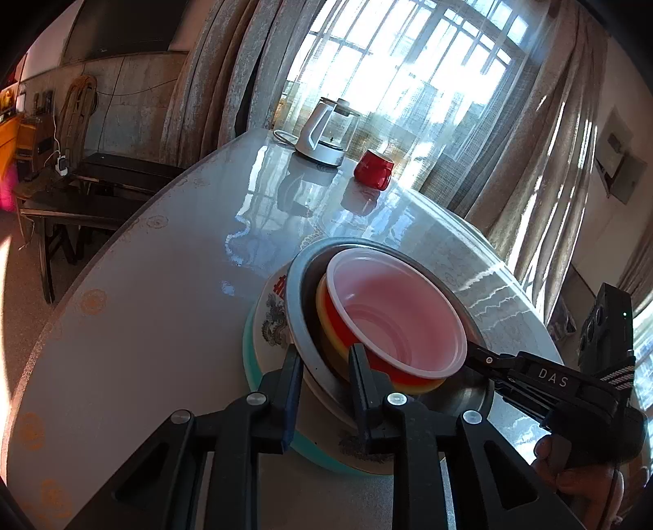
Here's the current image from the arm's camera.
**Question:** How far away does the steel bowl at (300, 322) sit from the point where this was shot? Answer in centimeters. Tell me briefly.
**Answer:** Estimated at 12.3 centimeters.

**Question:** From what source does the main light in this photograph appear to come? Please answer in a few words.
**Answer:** Daylight through the window

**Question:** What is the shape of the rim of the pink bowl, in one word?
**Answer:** Round

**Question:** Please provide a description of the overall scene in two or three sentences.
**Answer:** A glossy, pale table stands beside a curtained window, with a stack of nested bowls and plates in front of black gripper jaws. A kettle and a red cup sit farther back on the table. A dark wooden seat is visible to the left, and part of a hand appears at the lower right.

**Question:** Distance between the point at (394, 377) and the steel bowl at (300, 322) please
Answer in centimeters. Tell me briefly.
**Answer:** Roughly 5.9 centimeters in a straight line.

